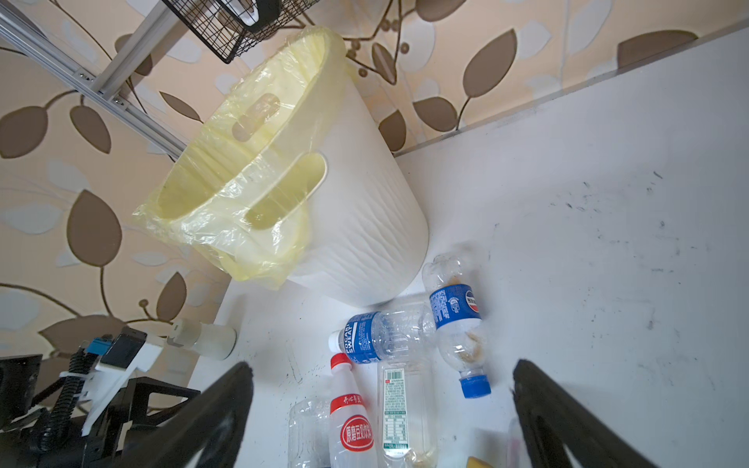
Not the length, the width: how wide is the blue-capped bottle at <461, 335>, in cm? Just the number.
5.4
